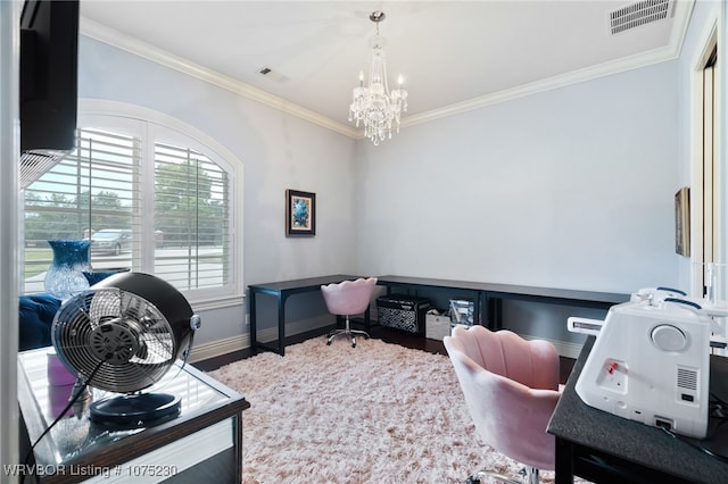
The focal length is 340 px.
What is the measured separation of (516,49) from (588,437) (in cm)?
299

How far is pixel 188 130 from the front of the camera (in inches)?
122

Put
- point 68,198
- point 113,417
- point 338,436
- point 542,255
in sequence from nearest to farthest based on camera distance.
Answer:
1. point 113,417
2. point 338,436
3. point 68,198
4. point 542,255

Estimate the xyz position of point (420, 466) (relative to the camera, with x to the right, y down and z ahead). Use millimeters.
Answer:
(292, 1166, 1762)

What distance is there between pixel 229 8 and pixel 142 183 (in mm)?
1534

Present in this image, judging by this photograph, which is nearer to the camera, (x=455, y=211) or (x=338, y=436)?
(x=338, y=436)

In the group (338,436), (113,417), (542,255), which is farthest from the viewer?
(542,255)

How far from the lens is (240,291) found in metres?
3.55

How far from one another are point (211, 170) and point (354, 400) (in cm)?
247

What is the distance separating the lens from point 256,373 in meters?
2.91

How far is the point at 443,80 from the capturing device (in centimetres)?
339

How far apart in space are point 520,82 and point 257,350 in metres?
3.85

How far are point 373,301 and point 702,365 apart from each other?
4.06 metres

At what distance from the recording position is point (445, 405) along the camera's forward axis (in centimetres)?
239

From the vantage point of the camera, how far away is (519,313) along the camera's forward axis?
3.67 m

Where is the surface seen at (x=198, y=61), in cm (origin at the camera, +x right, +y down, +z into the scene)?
(-149, -163, 306)

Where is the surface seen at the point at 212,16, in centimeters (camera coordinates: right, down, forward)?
(-108, -161, 242)

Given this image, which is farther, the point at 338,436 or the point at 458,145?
the point at 458,145

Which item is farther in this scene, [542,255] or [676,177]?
[542,255]

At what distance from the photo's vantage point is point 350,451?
1.88 metres

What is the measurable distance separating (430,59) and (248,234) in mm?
2459

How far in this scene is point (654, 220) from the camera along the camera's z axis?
9.69 ft

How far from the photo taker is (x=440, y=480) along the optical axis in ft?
5.45
